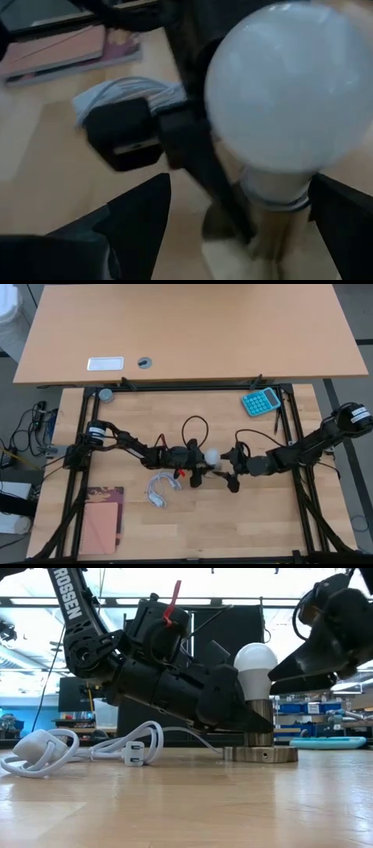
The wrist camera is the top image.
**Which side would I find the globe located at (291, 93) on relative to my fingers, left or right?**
The globe located at (291, 93)? right.

